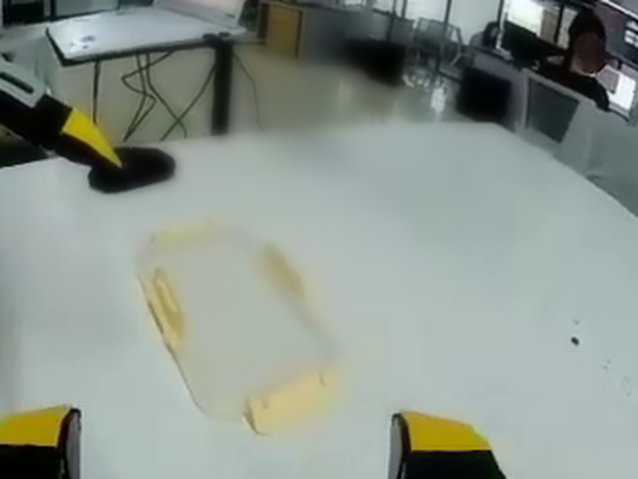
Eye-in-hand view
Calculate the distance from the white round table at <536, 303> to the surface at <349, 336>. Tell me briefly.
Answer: Estimated: 0.224 m.
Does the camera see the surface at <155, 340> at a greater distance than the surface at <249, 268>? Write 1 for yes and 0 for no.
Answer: 0
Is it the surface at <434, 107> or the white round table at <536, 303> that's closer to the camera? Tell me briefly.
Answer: Closer: the white round table at <536, 303>
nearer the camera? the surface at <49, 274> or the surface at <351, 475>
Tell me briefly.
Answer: I'd say the surface at <351, 475>.
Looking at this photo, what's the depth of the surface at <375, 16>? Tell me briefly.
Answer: Roughly 4.572 m from the viewpoint.
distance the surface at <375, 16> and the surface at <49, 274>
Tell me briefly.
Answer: About 5.216 m.
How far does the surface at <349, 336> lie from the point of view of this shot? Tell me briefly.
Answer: Roughly 0.308 m from the viewpoint.
